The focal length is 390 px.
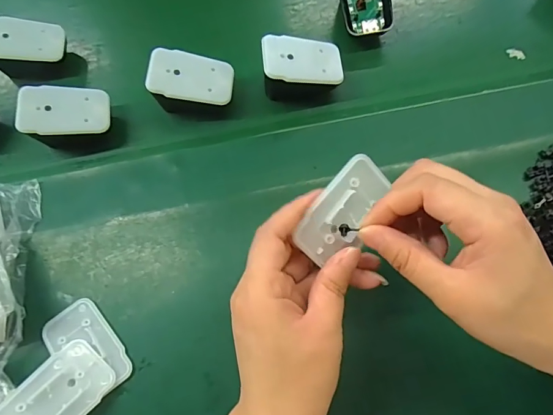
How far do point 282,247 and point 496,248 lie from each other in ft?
0.344

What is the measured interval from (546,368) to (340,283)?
110 millimetres

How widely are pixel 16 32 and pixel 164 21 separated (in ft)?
1.663

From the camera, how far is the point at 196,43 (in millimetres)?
849

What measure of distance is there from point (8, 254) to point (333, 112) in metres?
0.282

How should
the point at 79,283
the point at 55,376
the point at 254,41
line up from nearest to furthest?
the point at 55,376 < the point at 79,283 < the point at 254,41

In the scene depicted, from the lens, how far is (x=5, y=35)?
33.6cm

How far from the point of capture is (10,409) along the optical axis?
249mm

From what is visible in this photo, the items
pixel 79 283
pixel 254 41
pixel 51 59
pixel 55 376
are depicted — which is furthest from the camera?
pixel 254 41

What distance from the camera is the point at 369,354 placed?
298 mm

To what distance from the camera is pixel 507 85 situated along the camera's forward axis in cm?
35.1

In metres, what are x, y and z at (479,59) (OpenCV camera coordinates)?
(0.185, -0.135, 0.354)

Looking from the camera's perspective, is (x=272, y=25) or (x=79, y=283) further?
(x=272, y=25)

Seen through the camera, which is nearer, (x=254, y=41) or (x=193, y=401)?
(x=193, y=401)

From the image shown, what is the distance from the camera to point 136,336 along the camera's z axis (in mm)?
288

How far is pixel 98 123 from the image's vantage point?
0.323 meters

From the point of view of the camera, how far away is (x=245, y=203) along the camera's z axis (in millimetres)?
349

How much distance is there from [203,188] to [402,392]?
221mm

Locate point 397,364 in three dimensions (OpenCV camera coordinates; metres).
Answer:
(0.091, 0.118, 0.294)

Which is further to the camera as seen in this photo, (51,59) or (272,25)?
(272,25)

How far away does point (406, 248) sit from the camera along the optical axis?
0.698 feet

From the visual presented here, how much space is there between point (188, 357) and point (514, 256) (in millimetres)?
224

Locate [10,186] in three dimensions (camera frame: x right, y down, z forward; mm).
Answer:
(-211, -17, 310)
